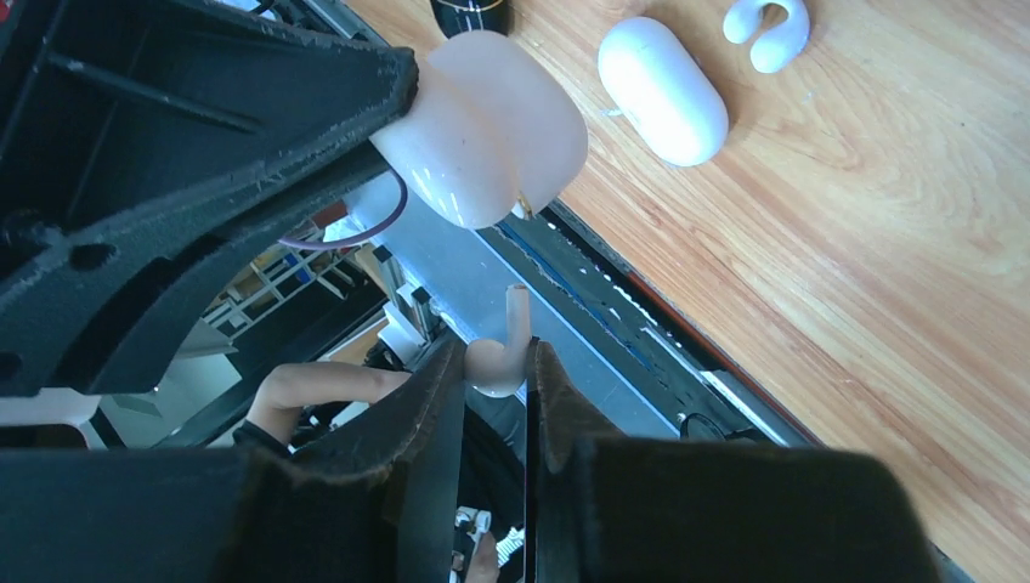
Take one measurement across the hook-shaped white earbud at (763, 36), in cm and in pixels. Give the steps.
True size ≈ 2.7 cm
Edge pixels: (725, 36), (808, 36)
Size in the image = 808 − 725 = 83 px
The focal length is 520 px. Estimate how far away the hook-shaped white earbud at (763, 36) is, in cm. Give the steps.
Distance from the camera = focal length × true size / size in the image = 520 × 2.7 / 83 = 16.9 cm
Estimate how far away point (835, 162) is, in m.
0.194
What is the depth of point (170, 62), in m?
0.124
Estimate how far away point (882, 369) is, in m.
0.243
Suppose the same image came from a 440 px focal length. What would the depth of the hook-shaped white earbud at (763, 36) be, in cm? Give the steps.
Distance from the camera = focal length × true size / size in the image = 440 × 2.7 / 83 = 14.3 cm
